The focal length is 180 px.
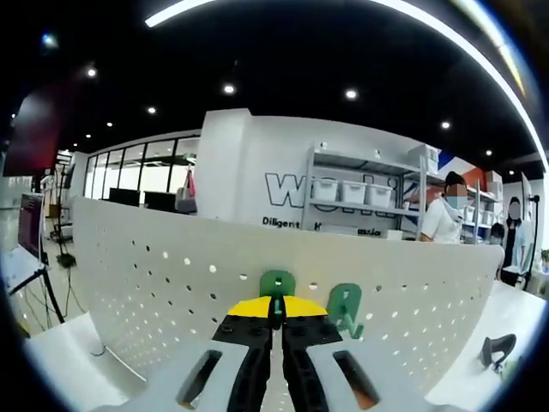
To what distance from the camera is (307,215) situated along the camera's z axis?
1.974 meters

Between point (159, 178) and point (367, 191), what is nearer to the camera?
point (367, 191)

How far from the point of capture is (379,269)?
0.115 meters

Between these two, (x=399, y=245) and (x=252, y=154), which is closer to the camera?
(x=399, y=245)

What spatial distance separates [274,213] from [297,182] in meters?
0.545

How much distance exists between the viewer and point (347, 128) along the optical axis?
245.7 cm

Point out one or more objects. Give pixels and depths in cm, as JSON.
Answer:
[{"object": "plate", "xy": [153, 283], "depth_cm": 14.3}, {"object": "green hook", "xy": [276, 281], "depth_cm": 12.2}]

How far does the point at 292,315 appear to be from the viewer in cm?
8.6

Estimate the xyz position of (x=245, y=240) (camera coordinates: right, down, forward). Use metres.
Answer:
(-0.022, 0.020, 0.128)

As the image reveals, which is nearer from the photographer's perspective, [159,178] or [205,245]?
[205,245]

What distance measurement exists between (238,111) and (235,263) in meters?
2.800

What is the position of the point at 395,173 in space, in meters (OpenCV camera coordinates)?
(1.722, -0.566, 2.187)

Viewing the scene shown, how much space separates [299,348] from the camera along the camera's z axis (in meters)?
0.058

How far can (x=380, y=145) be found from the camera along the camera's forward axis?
2390 mm

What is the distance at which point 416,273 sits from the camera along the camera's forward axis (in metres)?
0.110

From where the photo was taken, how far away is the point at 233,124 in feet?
7.824

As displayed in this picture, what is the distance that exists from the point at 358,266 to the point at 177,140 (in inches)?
166.64

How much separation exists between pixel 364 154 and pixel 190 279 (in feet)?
9.312
